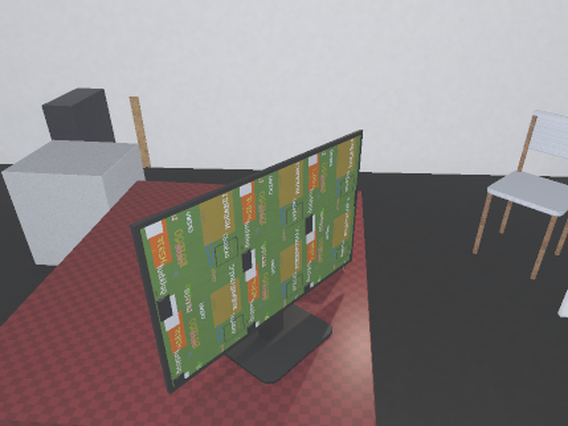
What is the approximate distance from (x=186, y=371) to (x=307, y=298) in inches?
16.10

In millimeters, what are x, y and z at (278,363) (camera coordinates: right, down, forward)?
(-11, 313, 926)

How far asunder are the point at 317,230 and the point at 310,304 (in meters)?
0.230

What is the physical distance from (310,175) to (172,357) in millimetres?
418

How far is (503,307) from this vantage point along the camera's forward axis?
238.3cm

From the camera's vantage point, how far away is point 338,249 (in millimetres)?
1068

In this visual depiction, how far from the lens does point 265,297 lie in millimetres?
907

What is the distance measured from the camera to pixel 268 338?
0.982 meters

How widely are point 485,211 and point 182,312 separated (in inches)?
95.00

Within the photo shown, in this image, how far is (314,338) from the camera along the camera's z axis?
0.989m

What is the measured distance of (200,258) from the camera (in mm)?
738

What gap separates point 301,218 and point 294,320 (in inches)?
10.65

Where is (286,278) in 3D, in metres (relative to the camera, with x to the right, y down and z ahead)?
(0.006, 0.138, 0.943)

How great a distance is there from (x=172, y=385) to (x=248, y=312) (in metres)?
0.190

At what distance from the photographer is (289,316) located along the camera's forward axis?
105.2 centimetres

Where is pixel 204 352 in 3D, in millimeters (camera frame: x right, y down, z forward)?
(-145, 255, 820)

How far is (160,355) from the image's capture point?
2.435 ft

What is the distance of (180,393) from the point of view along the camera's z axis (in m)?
0.876
